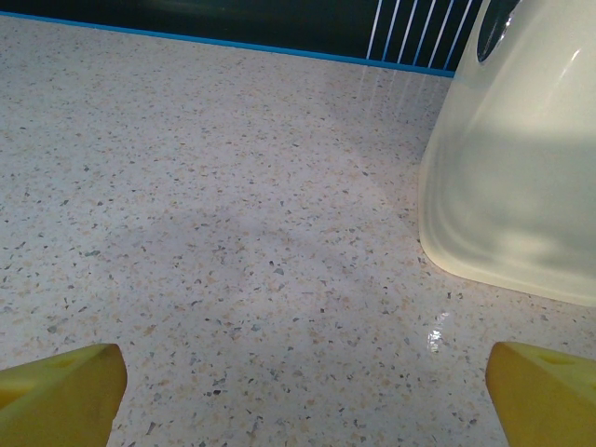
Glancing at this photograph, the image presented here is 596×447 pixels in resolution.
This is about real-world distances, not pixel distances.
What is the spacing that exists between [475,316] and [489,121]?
4.00 inches

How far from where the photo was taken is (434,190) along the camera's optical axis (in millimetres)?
208

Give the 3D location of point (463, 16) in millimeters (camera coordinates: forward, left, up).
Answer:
(387, -176, 227)

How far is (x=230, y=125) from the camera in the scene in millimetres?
289

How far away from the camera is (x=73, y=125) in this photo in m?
0.27

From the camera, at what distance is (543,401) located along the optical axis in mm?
73

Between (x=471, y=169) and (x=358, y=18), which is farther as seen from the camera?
(x=358, y=18)

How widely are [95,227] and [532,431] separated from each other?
216mm

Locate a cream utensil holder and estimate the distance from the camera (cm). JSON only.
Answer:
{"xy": [522, 168], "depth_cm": 15.3}

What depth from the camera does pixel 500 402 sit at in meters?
0.09

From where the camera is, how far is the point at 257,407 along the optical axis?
0.15 metres

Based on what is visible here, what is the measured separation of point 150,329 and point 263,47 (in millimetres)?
340

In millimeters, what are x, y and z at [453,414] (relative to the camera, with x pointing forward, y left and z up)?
(159, -67, -82)

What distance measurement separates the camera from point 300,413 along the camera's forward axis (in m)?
0.15

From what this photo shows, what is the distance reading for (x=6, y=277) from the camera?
18.1 cm

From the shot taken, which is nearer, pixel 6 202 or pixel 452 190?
pixel 452 190

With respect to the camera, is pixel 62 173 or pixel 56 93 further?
pixel 56 93

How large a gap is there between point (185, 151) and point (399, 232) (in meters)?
0.16
